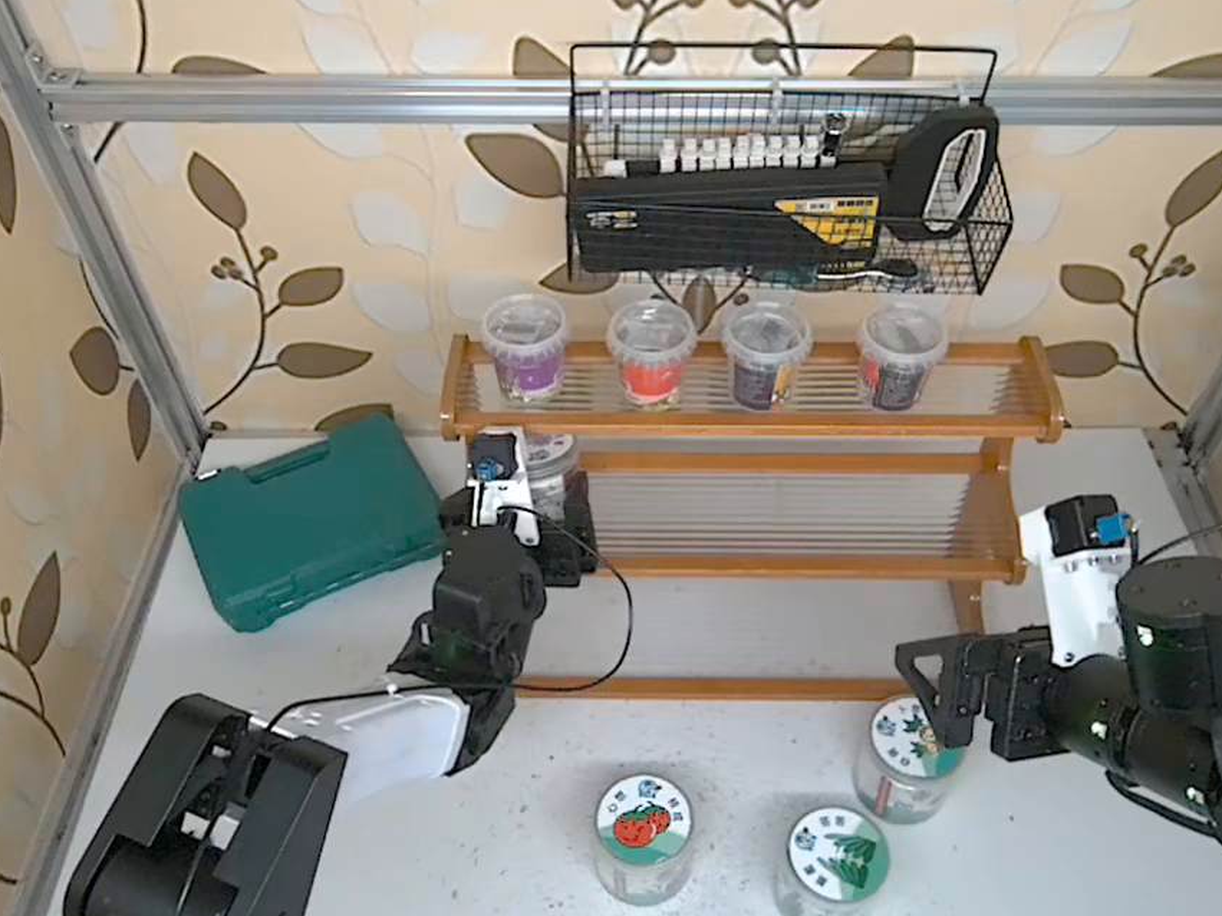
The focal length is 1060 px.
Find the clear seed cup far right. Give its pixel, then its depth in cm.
(901, 343), 81.1 cm
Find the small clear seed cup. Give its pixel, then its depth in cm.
(767, 340), 81.9 cm
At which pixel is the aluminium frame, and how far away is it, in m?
(26, 101), 0.923 m
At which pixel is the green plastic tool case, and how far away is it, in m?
(279, 537), 1.102 m
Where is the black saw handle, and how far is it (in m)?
(916, 154), 0.856 m
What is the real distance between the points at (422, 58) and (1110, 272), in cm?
71.7
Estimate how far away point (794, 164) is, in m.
0.853
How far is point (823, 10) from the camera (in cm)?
88.9
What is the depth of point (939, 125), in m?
0.839
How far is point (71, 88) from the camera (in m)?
0.921
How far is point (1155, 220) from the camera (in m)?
1.047
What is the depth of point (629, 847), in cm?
83.5
